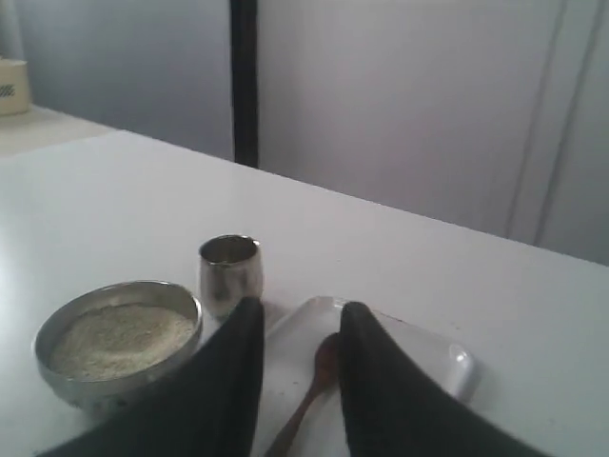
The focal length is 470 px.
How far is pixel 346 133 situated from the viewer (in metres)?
1.23

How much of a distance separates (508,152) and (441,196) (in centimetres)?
18.8

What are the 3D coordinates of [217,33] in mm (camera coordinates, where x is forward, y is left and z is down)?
(1228, 224, -452)

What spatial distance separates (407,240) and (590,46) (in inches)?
20.83

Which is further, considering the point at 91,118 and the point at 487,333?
the point at 91,118

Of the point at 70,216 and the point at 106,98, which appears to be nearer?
the point at 70,216

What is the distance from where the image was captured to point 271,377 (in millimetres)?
465

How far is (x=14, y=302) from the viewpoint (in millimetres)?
614

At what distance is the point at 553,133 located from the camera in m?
0.96

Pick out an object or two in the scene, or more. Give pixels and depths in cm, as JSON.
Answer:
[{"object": "spoon", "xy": [320, 381], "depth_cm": 45.4}]

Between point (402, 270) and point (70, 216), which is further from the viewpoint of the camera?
point (70, 216)

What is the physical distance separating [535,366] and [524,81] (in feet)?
2.21

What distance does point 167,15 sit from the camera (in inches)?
50.53

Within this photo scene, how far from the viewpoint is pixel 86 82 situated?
155.5cm

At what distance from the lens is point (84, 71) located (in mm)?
1543

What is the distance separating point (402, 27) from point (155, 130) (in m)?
0.81

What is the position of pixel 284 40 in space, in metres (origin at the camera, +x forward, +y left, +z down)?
(1.240, 0.048, -0.439)

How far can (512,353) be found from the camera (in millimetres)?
486
